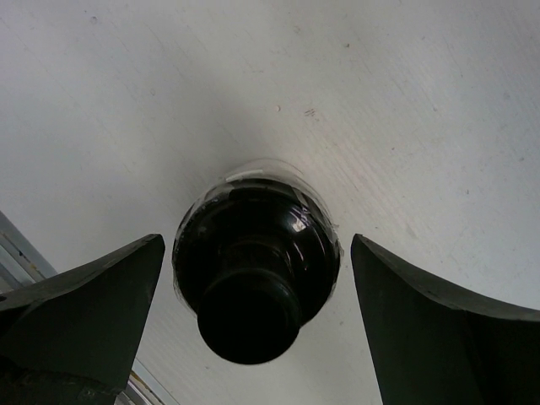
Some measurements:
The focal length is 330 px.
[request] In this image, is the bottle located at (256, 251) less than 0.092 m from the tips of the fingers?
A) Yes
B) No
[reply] A
